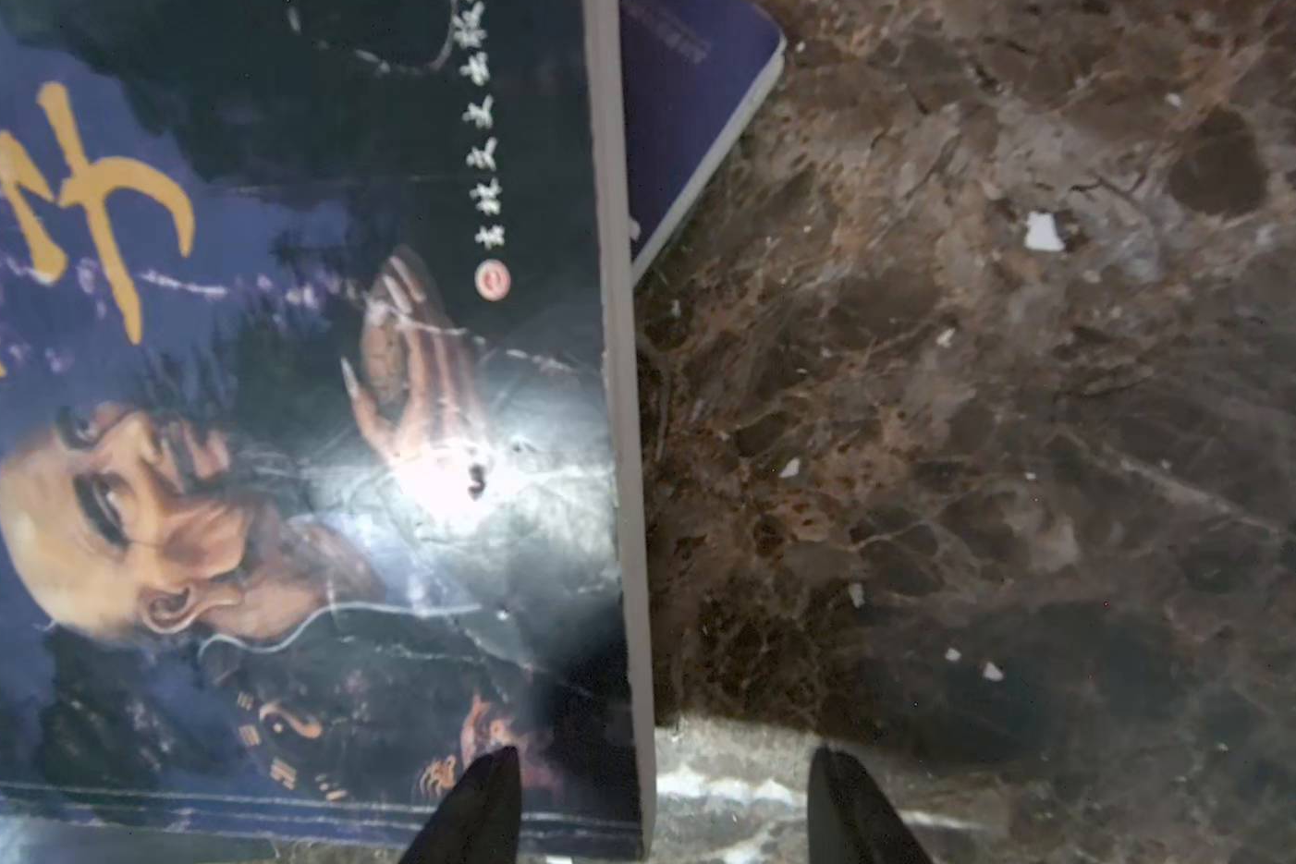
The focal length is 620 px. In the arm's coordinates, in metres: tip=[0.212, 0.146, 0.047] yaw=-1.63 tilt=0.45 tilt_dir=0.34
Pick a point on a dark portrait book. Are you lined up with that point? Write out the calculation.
Dark portrait book: at (213, 468)
Going straight down, the gripper lands at: (667, 737)
Offset right in the image ~ -0.075 m
Offset up in the image ~ 0.044 m
Image right, in the arm's axes = (cos(yaw), sin(yaw)) = (cos(-1.63), sin(-1.63)) = (-0.059, -0.998)
Image up, in the arm's axes = (-sin(yaw), cos(yaw)) = (0.998, -0.059)
Move = offset right * image right + offset up * image up = -0.075 * (-0.059, -0.998) + 0.044 * (0.998, -0.059) = (0.048, 0.072) m
Goal = tip + move = (0.212, 0.146) + (0.048, 0.072) = (0.260, 0.218) m
Length of the move = sqrt(0.048**2 + 0.072**2) = 0.087 m
Lined up (within 0.02 m)? 0.087 >= 0.02, so no
